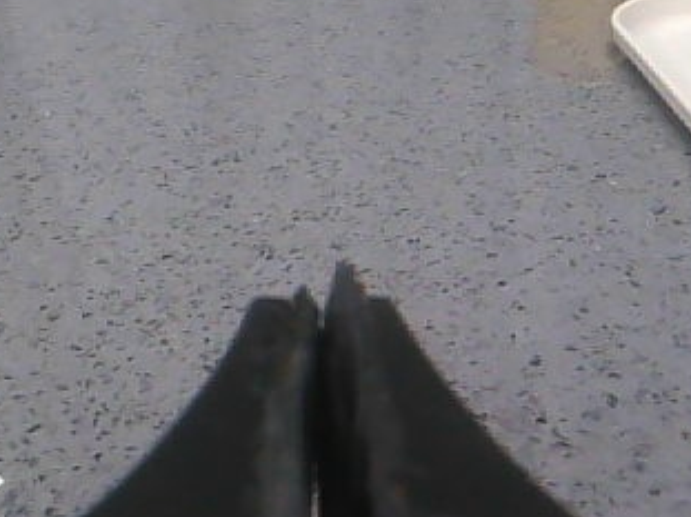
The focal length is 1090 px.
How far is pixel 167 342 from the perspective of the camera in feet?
0.894

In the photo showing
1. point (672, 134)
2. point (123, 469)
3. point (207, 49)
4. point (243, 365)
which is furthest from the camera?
point (207, 49)

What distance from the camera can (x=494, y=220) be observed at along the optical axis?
31.3 cm

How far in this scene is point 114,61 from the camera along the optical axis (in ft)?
1.497

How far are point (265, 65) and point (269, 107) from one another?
4.7cm

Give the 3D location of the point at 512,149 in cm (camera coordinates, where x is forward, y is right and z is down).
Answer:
(35.3, 5.4, -3.5)

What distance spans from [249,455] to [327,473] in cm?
2.4

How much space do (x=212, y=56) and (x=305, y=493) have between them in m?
0.383

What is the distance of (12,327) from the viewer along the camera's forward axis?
28.5 centimetres

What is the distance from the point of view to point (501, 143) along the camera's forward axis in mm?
358

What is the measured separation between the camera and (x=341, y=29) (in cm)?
47.2

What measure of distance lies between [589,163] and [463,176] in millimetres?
40

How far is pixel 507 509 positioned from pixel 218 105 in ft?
1.114

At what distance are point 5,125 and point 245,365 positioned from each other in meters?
0.329

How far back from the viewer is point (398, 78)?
41.4 cm

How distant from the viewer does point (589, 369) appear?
251 mm

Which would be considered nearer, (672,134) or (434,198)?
(434,198)

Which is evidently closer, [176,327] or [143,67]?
[176,327]

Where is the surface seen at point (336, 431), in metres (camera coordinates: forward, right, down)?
(0.104, -0.001, 0.016)

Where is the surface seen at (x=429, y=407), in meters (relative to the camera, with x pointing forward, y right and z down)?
(0.095, 0.007, 0.013)

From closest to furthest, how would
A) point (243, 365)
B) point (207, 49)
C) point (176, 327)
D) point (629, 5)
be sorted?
point (243, 365)
point (176, 327)
point (629, 5)
point (207, 49)

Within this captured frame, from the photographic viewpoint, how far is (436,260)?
0.973 ft
